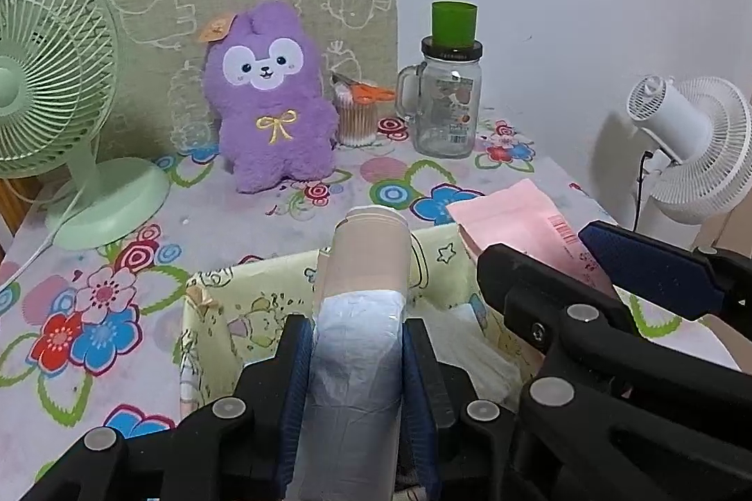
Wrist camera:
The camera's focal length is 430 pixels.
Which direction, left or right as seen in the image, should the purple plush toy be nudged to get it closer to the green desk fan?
left

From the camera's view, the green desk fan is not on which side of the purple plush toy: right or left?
right

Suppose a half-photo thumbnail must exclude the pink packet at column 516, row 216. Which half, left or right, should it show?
left

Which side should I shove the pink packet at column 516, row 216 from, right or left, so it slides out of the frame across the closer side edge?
left

